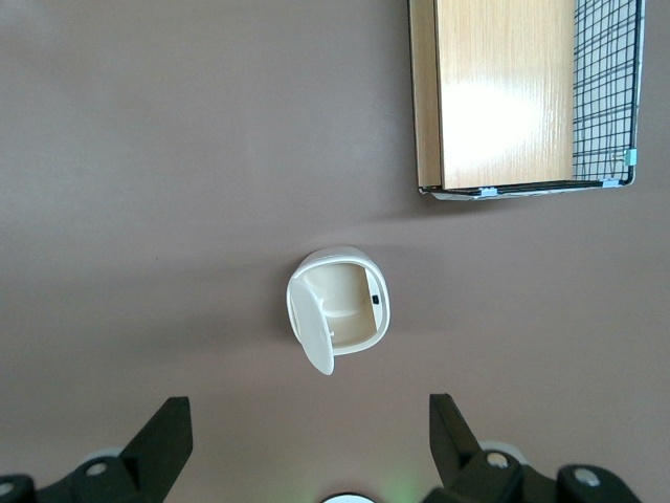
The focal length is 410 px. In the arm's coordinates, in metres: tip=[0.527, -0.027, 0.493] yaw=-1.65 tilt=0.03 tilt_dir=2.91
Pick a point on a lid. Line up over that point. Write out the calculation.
Lid: at (315, 334)
Where the gripper would land: (336, 234)
Gap right in the picture ~ -0.027 m
Gap up in the picture ~ -0.111 m
Picture right, in the arm's axes = (cos(yaw), sin(yaw)) = (cos(-1.65), sin(-1.65)) = (-0.079, -0.997)
Picture up, in the arm's axes = (-sin(yaw), cos(yaw)) = (0.997, -0.079)
Move = gap right * picture right + gap up * picture up = -0.027 * (-0.079, -0.997) + (-0.111) * (0.997, -0.079) = (-0.109, 0.036) m
New position = tip + move = (0.527, -0.027) + (-0.109, 0.036) = (0.418, 0.009) m
Distance to move = sqrt((-0.109)**2 + 0.036**2) = 0.115 m
Lined up before the move (within 0.02 m)? 0.115 >= 0.02, so no
